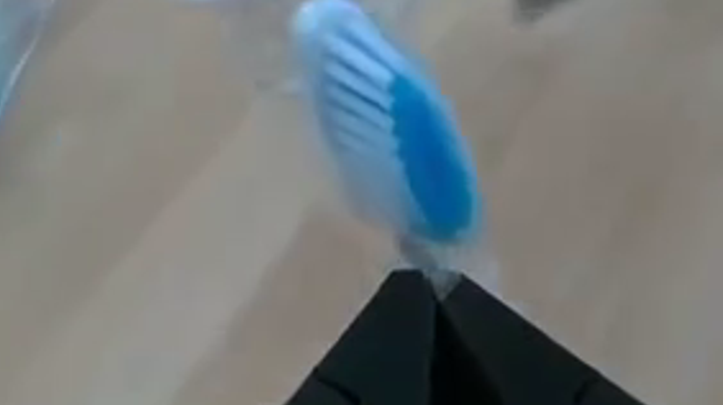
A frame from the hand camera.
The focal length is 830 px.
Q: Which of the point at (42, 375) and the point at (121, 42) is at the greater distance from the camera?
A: The point at (121, 42).
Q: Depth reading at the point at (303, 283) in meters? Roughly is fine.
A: 0.28 m.
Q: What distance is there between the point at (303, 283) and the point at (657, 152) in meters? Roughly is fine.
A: 0.14 m.
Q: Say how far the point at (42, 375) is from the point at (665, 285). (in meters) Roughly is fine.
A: 0.20 m.
